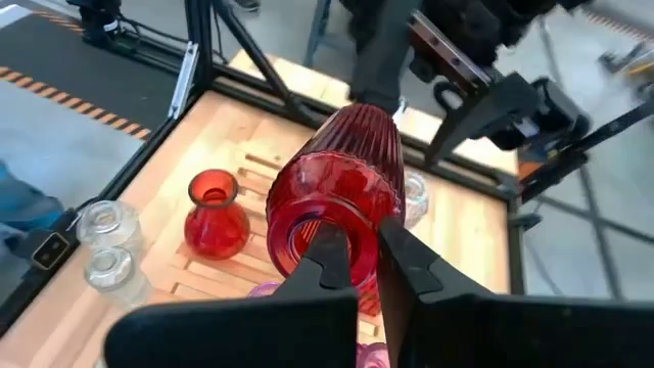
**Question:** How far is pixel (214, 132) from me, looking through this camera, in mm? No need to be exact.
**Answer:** 676 mm

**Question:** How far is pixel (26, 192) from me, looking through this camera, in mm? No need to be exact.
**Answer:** 1128 mm

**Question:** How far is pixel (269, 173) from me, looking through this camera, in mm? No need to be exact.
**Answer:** 645 mm

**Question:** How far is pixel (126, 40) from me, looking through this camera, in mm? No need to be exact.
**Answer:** 753 mm

